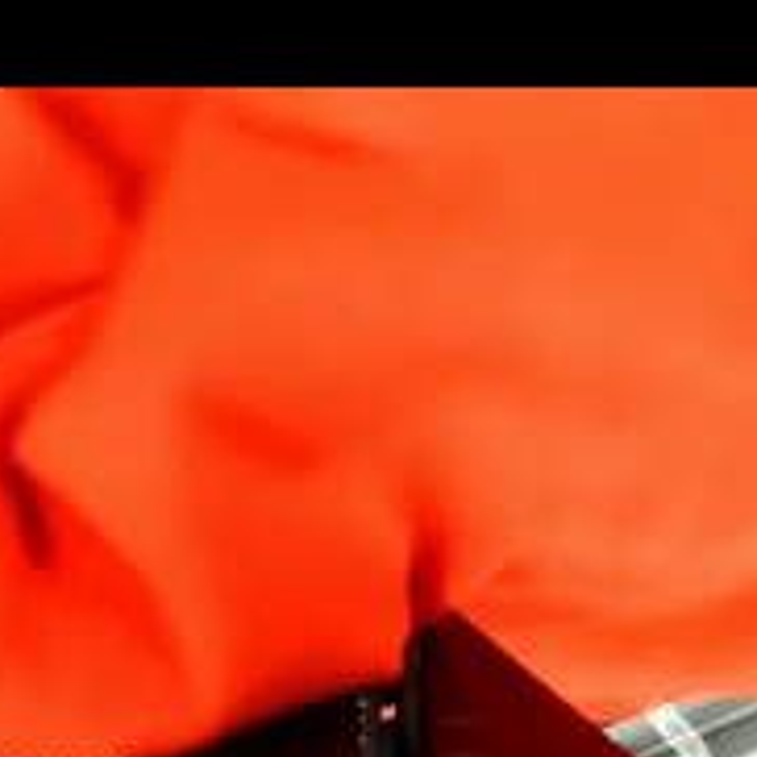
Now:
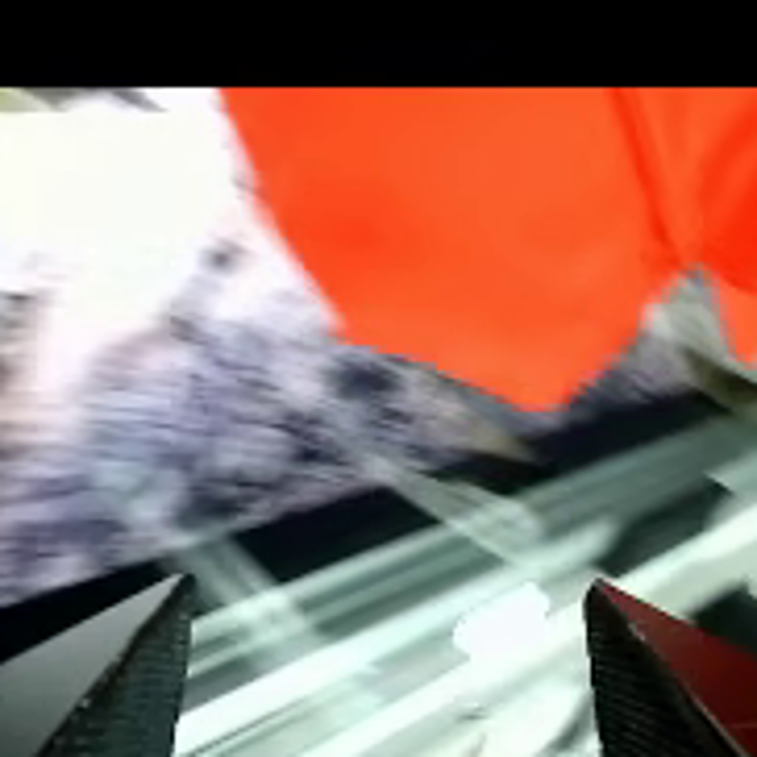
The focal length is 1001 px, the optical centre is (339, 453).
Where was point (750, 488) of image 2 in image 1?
out of view
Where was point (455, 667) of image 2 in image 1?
out of view
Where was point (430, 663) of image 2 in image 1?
out of view
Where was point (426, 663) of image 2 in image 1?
out of view
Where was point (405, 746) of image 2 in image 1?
out of view
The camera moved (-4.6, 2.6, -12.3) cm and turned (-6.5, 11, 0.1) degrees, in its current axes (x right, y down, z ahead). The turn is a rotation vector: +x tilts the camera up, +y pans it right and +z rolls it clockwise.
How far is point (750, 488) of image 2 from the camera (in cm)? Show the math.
In image 1: out of view, so can't triangulate
Depth by eye: about 69.0 cm
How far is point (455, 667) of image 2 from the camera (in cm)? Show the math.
In image 1: out of view, so can't triangulate
Depth by eye: about 50.1 cm
